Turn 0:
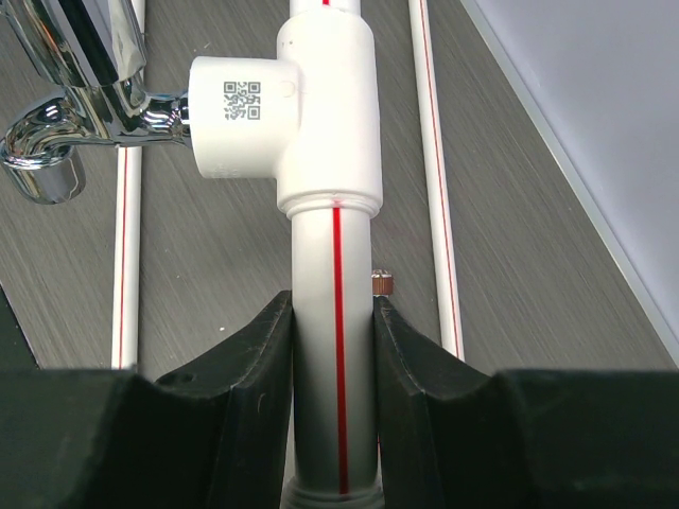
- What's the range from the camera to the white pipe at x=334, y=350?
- ~11.7 centimeters
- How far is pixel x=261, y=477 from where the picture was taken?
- ~7.7 centimeters
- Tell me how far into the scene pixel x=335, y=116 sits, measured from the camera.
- ~12.4 centimeters
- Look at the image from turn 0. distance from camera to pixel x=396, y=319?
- ~11.4 centimeters
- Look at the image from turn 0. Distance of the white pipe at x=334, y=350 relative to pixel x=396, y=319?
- ~1.9 centimeters
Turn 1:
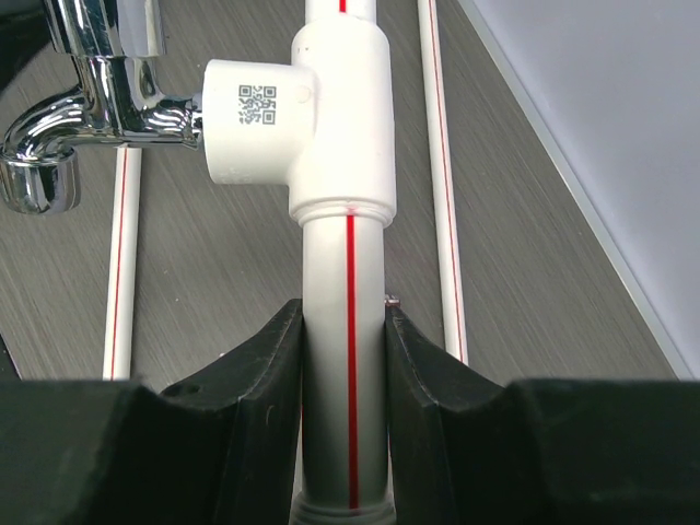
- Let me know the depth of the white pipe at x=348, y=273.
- ~12.1 centimeters
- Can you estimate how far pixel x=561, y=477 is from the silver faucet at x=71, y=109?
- ~14.5 centimeters
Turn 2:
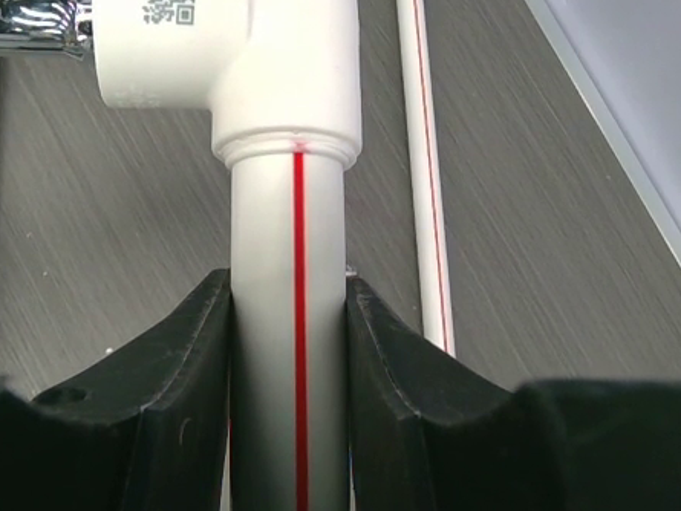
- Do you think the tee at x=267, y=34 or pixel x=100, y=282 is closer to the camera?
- The tee at x=267, y=34
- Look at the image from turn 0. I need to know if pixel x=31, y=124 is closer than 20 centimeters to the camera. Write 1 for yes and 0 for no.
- 1
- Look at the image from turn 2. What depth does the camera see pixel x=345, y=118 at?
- ~12.7 centimeters
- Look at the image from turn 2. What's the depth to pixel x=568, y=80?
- ~61.3 centimeters
